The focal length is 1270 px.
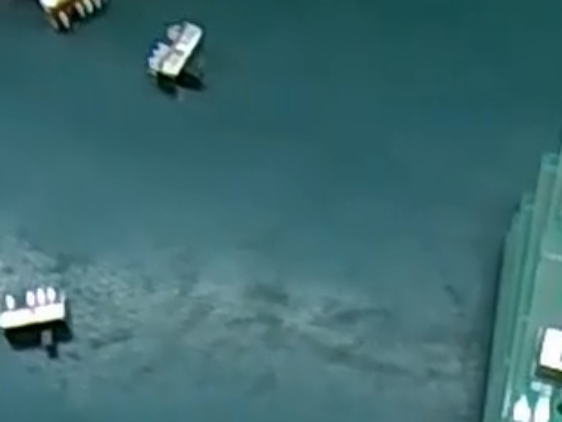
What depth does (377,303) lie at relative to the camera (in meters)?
0.252

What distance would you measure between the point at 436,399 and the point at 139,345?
59mm

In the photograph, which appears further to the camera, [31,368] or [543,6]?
[543,6]

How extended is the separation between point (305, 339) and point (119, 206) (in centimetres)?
4.8

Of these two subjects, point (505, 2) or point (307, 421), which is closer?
point (307, 421)

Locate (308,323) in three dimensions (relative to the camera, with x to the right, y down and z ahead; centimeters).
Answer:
(0.5, 2.2, 25.2)

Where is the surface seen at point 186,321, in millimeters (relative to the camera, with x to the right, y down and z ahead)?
(-19, 22, 253)

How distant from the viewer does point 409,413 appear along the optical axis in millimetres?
246

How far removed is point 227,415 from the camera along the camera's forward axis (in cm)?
24.7

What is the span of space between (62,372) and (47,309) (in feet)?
0.043

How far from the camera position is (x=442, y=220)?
0.846ft

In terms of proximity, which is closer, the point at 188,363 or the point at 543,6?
the point at 188,363

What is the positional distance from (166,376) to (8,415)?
0.105ft

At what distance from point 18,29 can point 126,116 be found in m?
0.034

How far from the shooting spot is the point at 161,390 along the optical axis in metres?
0.249

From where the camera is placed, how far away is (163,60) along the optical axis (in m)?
0.267

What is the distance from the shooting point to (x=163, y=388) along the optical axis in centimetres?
24.9

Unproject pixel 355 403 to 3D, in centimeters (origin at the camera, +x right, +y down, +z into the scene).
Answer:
(1.4, 3.7, 24.7)

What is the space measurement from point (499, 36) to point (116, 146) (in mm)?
85

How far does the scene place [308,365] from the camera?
249 millimetres

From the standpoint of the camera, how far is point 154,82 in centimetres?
27.2
